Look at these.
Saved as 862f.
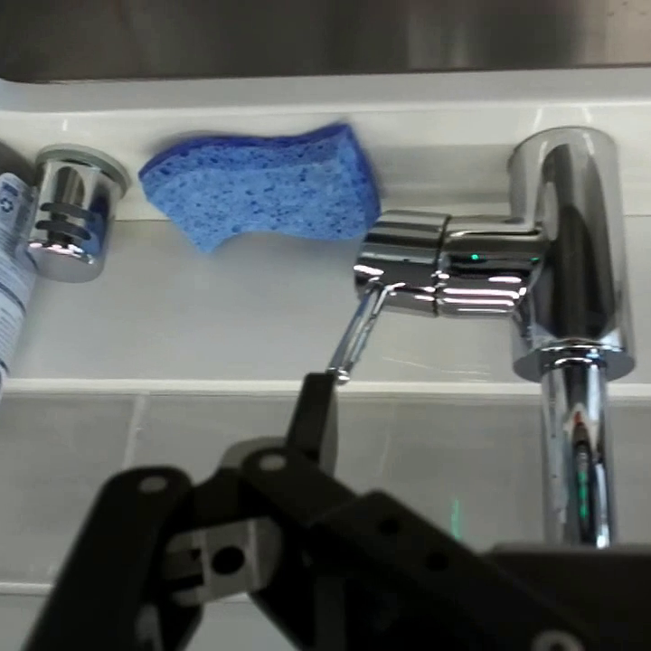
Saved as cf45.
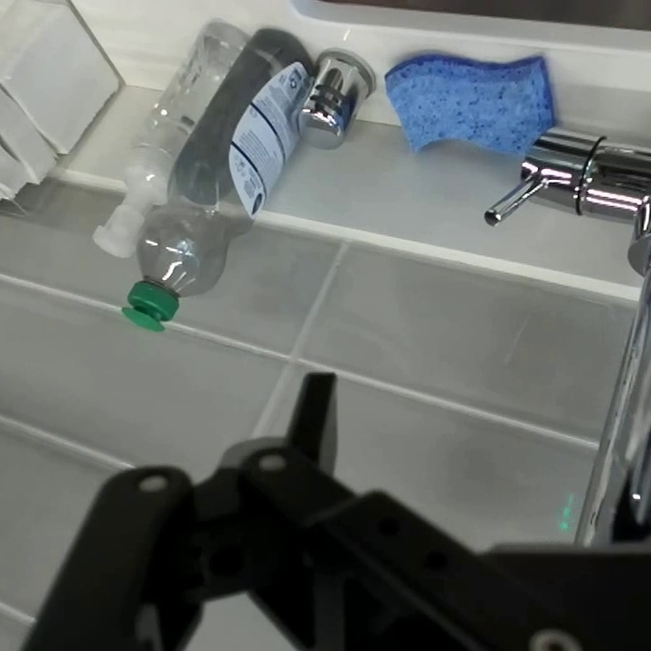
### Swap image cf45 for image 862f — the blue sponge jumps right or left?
Left

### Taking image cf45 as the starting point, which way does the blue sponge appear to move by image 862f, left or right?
Left

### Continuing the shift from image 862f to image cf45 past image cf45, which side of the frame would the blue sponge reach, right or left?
Right

